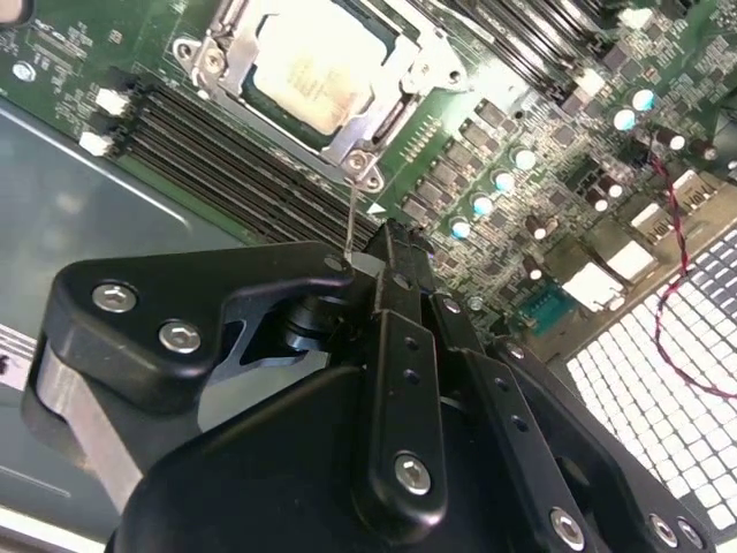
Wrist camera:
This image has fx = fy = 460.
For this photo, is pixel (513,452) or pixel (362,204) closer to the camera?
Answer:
Pixel (513,452).
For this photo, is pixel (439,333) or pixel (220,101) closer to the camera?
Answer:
Pixel (439,333).
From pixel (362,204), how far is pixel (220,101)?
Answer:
7.5 centimetres.
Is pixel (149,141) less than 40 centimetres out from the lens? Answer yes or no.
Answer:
Yes.
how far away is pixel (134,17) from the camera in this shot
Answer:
17.7 centimetres.
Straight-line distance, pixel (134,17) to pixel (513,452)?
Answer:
20.1 centimetres.
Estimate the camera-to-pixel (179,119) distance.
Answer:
19.5 centimetres.
